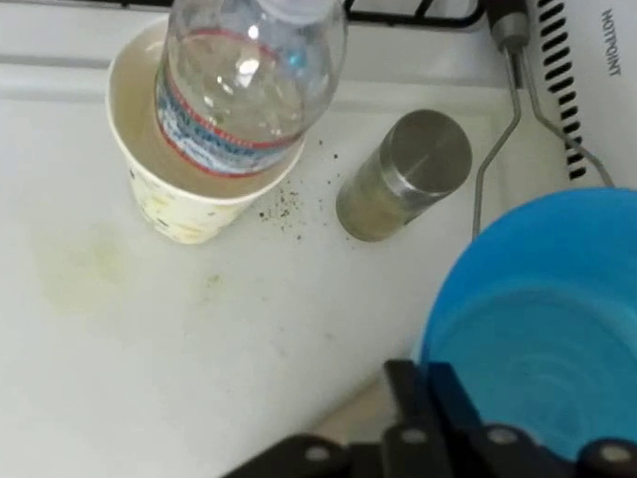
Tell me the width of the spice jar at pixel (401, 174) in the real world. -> Approximately 0.039m.
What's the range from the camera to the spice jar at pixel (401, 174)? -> Estimated at 0.333m.
